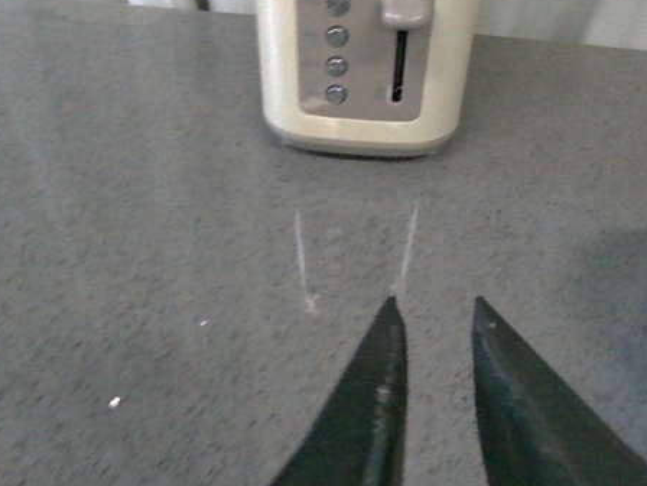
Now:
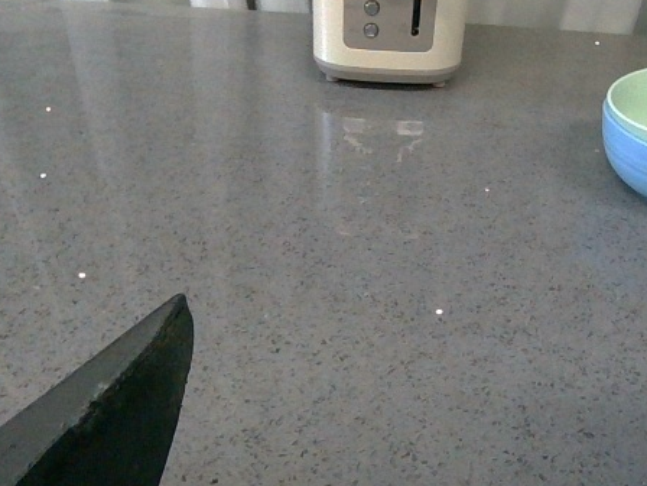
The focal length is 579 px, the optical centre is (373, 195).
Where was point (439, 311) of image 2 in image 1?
out of view
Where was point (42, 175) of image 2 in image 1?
out of view
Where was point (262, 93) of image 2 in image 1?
[194, 167]
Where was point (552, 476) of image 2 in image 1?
out of view
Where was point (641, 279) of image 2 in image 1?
out of view
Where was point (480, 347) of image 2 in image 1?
out of view
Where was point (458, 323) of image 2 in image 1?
out of view
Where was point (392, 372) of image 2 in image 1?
out of view
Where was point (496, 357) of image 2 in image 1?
out of view
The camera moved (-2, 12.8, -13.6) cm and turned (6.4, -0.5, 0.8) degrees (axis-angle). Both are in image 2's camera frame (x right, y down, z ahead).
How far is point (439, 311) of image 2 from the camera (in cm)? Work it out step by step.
Same point in image 1: out of view, so can't triangulate
Depth by eye ≈ 31.5 cm
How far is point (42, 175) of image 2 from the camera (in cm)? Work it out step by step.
Same point in image 1: out of view, so can't triangulate
Depth by eye ≈ 41.9 cm
